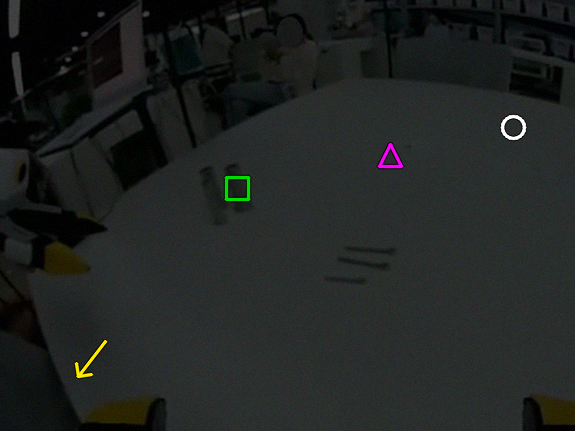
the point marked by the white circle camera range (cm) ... 54.4
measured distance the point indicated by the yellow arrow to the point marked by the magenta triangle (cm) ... 52.9
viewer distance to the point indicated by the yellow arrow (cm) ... 26.0
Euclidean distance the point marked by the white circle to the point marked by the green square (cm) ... 56.3
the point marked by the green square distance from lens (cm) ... 43.0
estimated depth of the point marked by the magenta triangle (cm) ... 50.2
